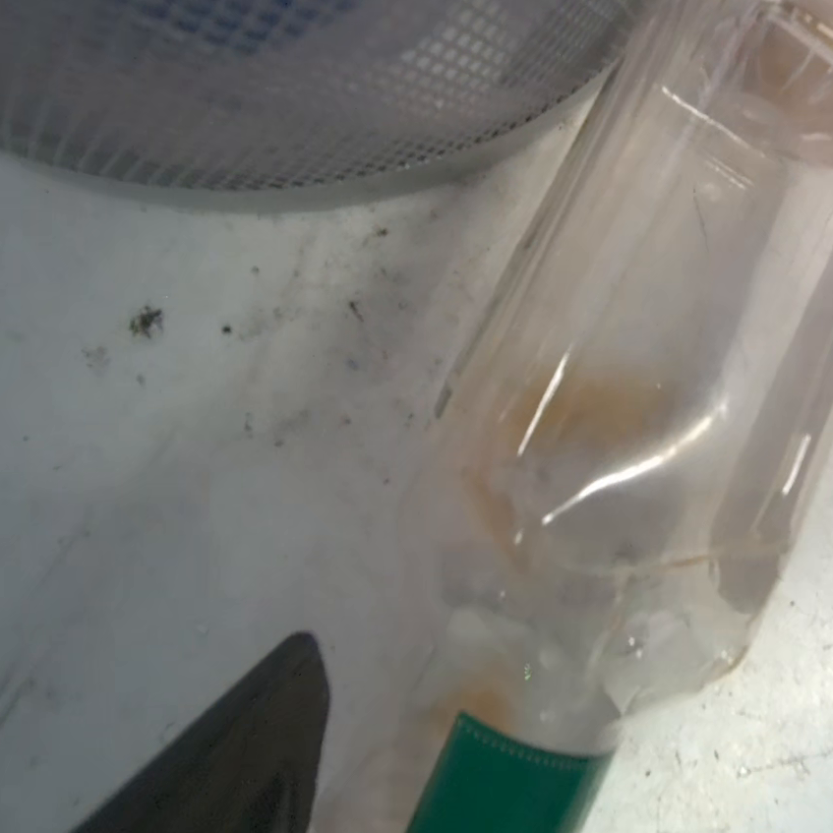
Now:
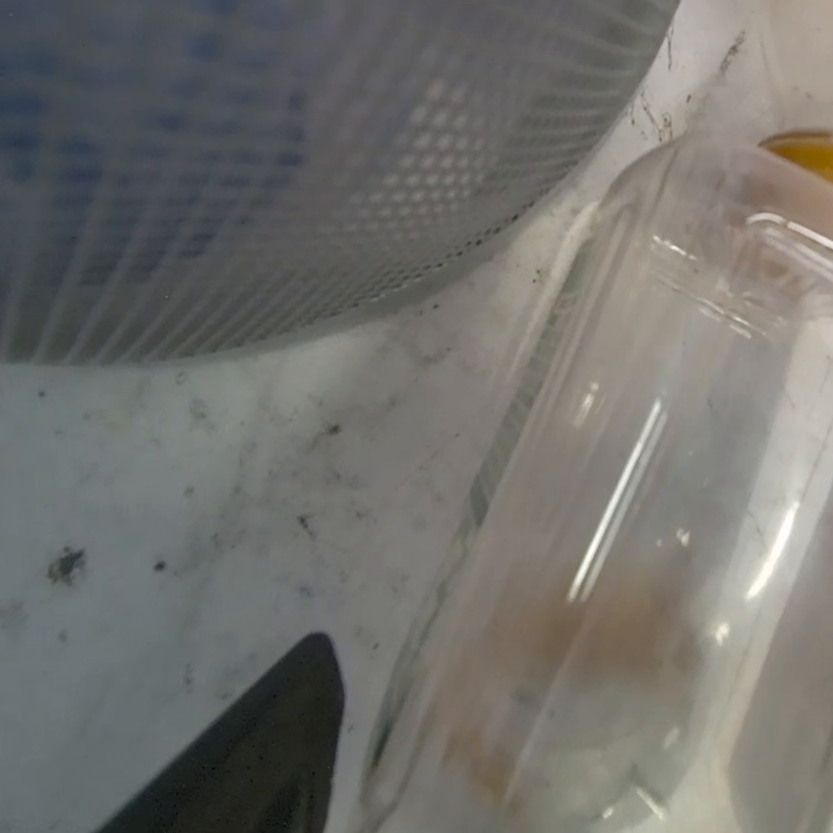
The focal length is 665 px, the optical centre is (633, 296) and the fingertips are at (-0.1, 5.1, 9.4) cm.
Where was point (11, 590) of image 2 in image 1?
[97, 336]
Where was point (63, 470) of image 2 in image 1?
[147, 242]
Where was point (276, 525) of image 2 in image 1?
[329, 306]
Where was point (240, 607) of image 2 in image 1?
[294, 371]
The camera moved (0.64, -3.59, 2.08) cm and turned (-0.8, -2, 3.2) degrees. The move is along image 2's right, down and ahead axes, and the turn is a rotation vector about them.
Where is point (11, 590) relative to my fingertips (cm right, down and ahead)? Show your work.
Match in image 1: (97, 336)
Lens distortion: small
Corrected for the turn = (97, 336) rotated by (0.8, 2, -3.2) degrees = (137, 354)
Disparity in y = 354 − 590 = -236 px
Pixels from centre = 354 − 296 = 58 px
Depth = (focal length × move down − pixels from centre × move ahead) ÷ disparity = (665 × (-3.59) − 58 × 2.08) ÷ (-236) = (-2387.35 − 120.64) ÷ (-236) = -2507.99 ÷ (-236) = 10.6 cm
Right of the camera ≈ -9.9 cm
Down from the camera ≈ 4.4 cm
From the fingertips = (right, down, depth) − fingertips = (-9.9, 4.4, 10.6) − (-0.1, 5.1, 9.4) = (-9.8, -0.7, 1.2) cm
Would the fingertips close on that exact spot? no
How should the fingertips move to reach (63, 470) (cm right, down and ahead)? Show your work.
Match in image 1: (147, 242)
Lens distortion: small
Corrected for the turn = (147, 242) rotated by (0.8, 2, -3.2) degrees = (179, 260)
Disparity in y = 260 − 470 = -210 px
Pixels from centre = 260 − 296 = -36 px
Depth = (focal length × move down − pixels from centre × move ahead) ÷ disparity = (665 × (-3.59) − (-36) × 2.08) ÷ (-210) = (-2387.35 − (-74.88)) ÷ (-210) = -2312.47 ÷ (-210) = 11.0 cm
Right of the camera ≈ -9.4 cm
Down from the camera ≈ 2.7 cm
From the fingertips = (right, down, depth) − fingertips = (-9.4, 2.7, 11.0) − (-0.1, 5.1, 9.4) = (-9.3, -2.4, 1.6) cm
Would the fingertips close on that exact spot? no
